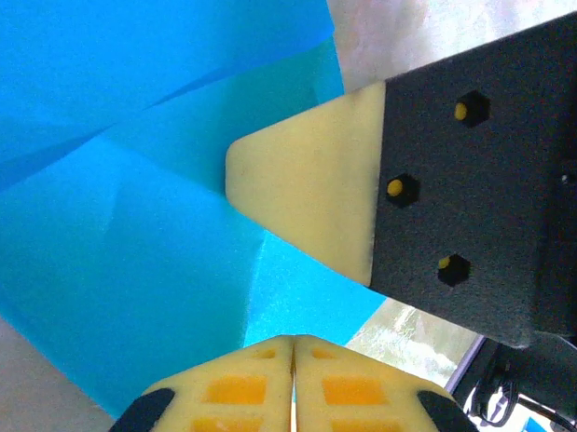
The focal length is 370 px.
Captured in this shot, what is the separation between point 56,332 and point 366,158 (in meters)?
0.07

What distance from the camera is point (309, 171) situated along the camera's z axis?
6.9cm

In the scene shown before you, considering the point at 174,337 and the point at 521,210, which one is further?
the point at 174,337

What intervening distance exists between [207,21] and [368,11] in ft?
0.20

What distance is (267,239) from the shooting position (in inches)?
4.10

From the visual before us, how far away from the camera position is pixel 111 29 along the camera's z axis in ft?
0.21

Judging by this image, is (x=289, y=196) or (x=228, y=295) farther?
(x=228, y=295)

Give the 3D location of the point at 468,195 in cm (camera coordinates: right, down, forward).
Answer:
(3.1, -0.4, 6.2)

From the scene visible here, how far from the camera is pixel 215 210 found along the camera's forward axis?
0.09 meters

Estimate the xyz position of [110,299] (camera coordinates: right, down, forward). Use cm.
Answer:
(-3.7, 1.7, 7.6)

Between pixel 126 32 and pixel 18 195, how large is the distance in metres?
0.04

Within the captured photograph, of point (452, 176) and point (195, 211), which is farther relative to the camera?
point (195, 211)

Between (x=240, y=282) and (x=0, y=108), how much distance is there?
0.212ft

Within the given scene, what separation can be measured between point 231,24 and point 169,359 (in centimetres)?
8.0

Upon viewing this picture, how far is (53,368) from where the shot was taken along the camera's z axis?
0.07m

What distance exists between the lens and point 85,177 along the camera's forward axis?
0.07 metres

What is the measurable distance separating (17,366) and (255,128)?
7.0cm

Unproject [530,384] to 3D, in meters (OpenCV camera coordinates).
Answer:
(0.198, 0.137, 0.295)

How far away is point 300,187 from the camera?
2.77 inches

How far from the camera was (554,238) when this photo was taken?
67 millimetres

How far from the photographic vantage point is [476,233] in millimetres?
63
